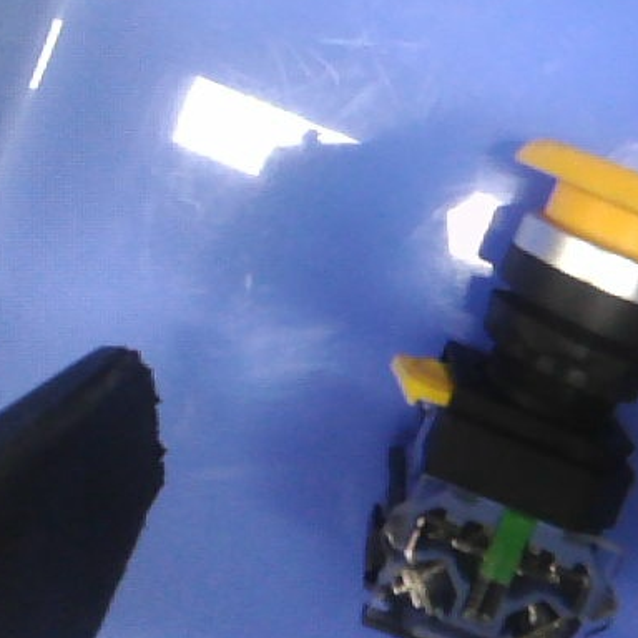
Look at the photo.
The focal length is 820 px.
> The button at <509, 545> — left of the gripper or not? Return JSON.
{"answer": false}
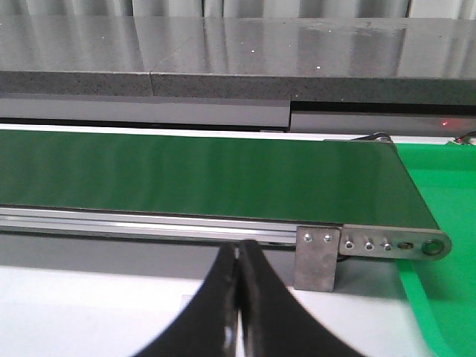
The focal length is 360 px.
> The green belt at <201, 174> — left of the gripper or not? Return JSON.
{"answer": true}
